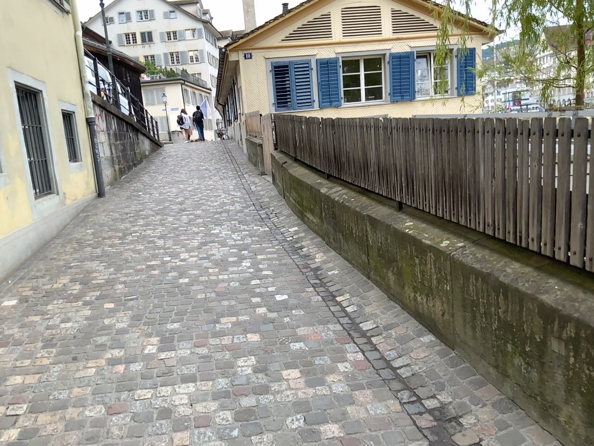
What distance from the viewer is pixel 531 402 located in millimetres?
2170

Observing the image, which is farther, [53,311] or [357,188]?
[357,188]

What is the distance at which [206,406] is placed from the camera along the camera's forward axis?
7.99 ft

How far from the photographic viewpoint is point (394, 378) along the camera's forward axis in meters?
2.61

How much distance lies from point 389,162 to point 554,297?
1.78 m

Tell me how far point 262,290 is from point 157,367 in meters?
1.25

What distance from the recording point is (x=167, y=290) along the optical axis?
3982 mm

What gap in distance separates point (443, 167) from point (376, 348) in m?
1.13

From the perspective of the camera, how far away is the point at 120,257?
4.93 meters

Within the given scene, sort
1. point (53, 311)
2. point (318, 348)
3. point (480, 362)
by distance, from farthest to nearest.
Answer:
point (53, 311) → point (318, 348) → point (480, 362)

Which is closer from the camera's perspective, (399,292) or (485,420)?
(485,420)

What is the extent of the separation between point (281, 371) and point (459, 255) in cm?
115

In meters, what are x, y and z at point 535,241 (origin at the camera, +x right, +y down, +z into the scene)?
(1.06, 0.08, 2.15)

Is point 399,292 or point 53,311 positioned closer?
point 399,292

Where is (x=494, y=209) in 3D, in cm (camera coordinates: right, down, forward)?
(99, -7, 242)

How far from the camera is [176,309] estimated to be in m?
3.61

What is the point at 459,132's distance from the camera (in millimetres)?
2635

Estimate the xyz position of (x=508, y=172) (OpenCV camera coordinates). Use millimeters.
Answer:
(1004, -238, 2291)

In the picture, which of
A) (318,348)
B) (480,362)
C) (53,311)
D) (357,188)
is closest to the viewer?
(480,362)

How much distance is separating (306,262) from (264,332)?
1.38 m

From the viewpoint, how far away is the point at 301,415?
2.34 meters

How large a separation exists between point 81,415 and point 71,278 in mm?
2230

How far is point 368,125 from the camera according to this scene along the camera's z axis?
153 inches
